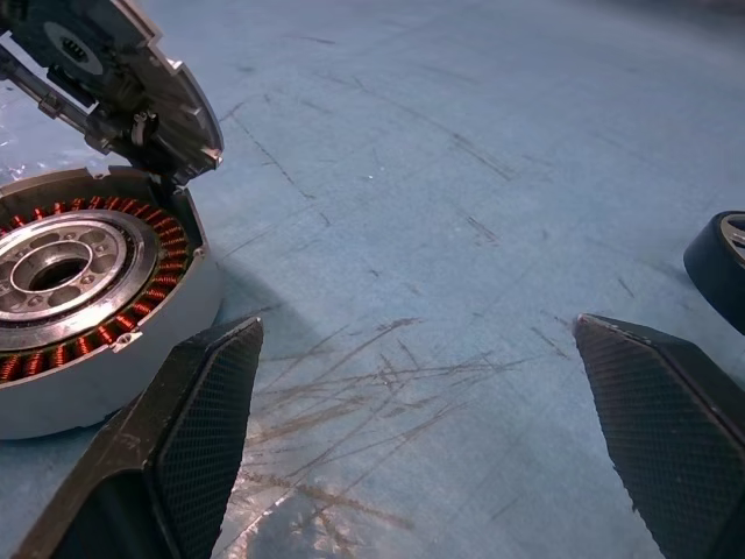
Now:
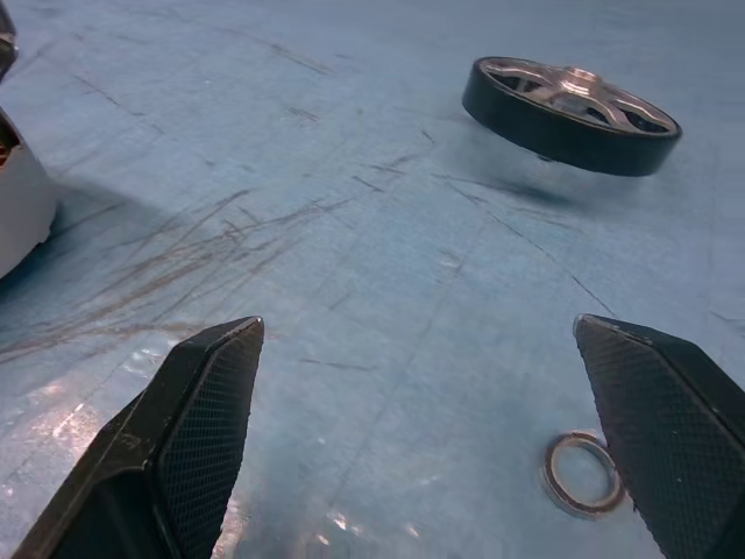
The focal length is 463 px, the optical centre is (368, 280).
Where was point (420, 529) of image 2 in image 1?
out of view
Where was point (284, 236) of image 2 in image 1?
[446, 395]
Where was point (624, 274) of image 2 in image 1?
out of view
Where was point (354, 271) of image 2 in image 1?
[525, 467]
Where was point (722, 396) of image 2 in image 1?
on the gripper
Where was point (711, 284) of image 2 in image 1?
out of view
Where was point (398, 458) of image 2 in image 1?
out of view
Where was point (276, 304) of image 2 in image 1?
[428, 492]
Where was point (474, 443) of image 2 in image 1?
out of view
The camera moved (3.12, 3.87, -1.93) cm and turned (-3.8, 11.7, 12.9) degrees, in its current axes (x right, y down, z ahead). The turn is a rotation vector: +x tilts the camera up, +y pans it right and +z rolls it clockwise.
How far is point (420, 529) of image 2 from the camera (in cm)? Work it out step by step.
In image 1: out of view, so can't triangulate
Estimated depth ≈ 11.0 cm
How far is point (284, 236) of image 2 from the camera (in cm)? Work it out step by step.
In image 1: (446, 395)
Lens distortion: small
Corrected for the turn = (446, 395) rotated by (3.8, -11.7, -12.9) degrees = (371, 352)
Parallax in y = 352 - 236 = 116 px
Pixels from centre = 352 - 280 = 72 px
Depth = (focal length · move down - pixels from centre · move ahead) / parallax = (463 · 3.87 - 72 · (-1.93)) / 116 = (1791.81 - (-138.96)) / 116 = 1930.77 / 116 = 16.6 cm
